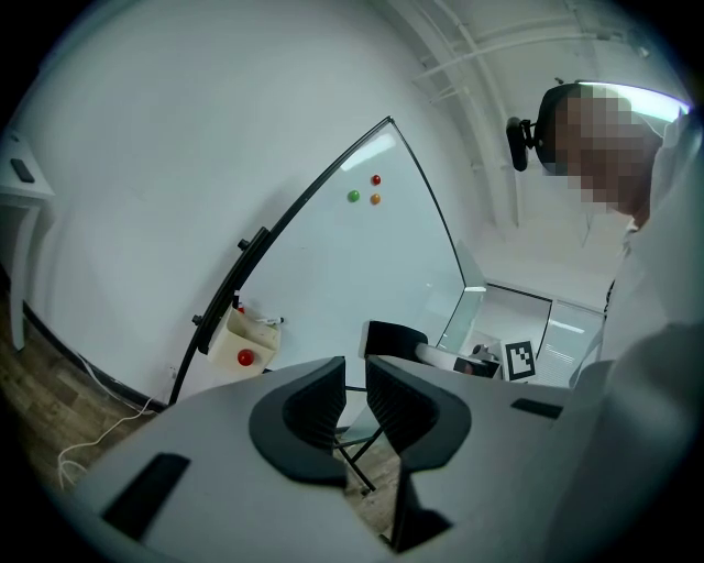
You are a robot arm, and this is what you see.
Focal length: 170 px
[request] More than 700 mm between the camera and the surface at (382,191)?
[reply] no
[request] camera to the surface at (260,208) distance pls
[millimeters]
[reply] ~326 mm
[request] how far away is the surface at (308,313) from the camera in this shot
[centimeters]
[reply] ~43.6 cm
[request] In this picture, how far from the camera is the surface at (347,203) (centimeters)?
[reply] ~43.0 cm
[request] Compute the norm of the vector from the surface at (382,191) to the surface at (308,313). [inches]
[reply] ~17.0 in
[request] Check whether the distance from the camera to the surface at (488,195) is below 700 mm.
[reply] no
